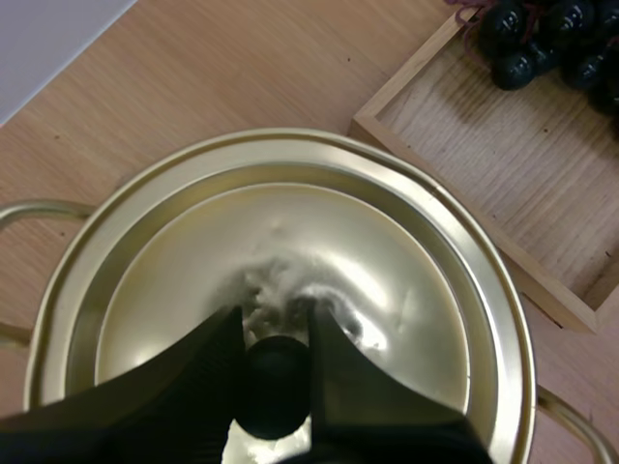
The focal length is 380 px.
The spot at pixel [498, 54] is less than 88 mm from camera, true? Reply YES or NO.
NO
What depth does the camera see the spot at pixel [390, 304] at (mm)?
The camera is 138 mm from the spot at pixel [390, 304].
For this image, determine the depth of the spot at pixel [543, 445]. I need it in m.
0.198 m.
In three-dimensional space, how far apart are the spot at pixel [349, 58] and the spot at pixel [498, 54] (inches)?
Looks like 3.2 in.
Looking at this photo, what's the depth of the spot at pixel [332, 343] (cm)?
Maybe 9.9 cm.
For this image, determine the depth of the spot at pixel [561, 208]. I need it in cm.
20.3 cm or so.
